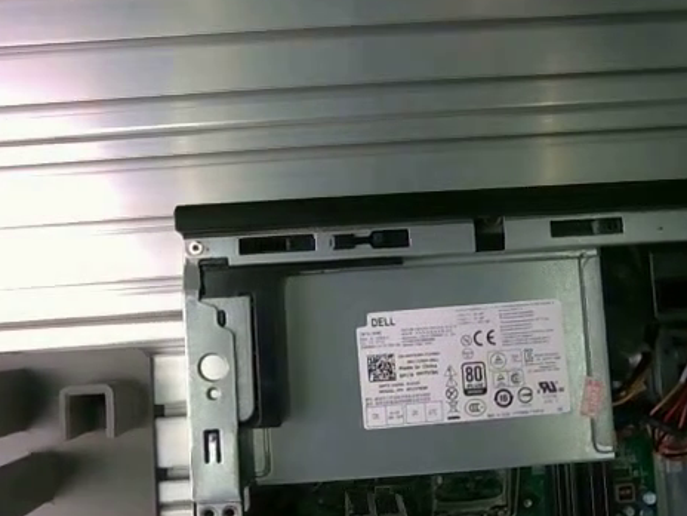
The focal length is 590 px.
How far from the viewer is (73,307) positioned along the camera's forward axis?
14.54 inches

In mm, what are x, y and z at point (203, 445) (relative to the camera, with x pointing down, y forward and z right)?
(63, 194, -47)

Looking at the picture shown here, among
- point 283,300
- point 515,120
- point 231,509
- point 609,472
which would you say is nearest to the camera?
point 231,509

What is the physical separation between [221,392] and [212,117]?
238 mm

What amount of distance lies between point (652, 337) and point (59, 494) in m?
0.36

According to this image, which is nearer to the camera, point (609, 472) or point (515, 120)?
point (609, 472)

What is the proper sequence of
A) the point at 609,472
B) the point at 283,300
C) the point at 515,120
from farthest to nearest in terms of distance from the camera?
1. the point at 515,120
2. the point at 609,472
3. the point at 283,300

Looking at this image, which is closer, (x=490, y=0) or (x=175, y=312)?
(x=175, y=312)

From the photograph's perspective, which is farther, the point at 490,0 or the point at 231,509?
the point at 490,0

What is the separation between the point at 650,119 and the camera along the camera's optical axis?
396 mm

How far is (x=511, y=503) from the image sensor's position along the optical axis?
0.34 m

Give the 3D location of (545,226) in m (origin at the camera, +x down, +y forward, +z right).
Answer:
(-0.011, 0.212, 0.073)

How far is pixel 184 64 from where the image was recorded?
39.0 centimetres

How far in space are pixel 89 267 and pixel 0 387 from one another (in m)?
0.09

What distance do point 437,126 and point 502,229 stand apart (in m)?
0.19

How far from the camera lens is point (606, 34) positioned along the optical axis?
1.318 feet

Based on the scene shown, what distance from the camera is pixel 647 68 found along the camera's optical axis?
15.75 inches

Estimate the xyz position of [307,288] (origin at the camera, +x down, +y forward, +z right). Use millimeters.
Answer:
(11, 215, -13)

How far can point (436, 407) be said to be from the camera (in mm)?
213

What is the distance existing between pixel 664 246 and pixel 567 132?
0.627ft

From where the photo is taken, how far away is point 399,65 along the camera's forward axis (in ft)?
1.29

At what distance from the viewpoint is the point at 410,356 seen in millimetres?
214

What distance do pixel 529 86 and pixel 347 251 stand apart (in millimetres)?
249
